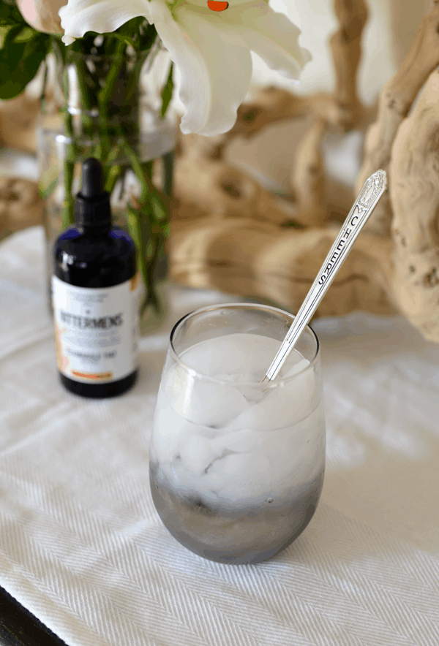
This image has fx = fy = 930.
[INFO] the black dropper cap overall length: 45 mm
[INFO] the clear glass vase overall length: 198 mm
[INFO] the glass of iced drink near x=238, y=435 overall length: 136 mm
